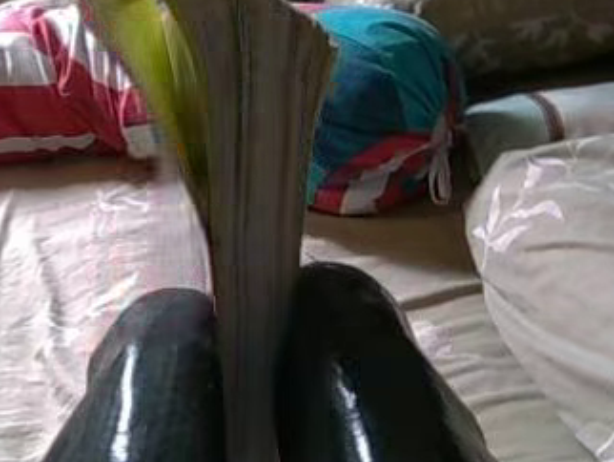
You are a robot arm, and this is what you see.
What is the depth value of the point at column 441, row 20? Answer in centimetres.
92.5
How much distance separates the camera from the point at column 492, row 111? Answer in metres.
0.871
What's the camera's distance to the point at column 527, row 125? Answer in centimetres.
83.9
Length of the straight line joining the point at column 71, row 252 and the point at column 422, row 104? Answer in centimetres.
41.0
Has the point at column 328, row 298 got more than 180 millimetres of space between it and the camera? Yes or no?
no
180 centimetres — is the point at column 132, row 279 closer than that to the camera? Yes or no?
yes
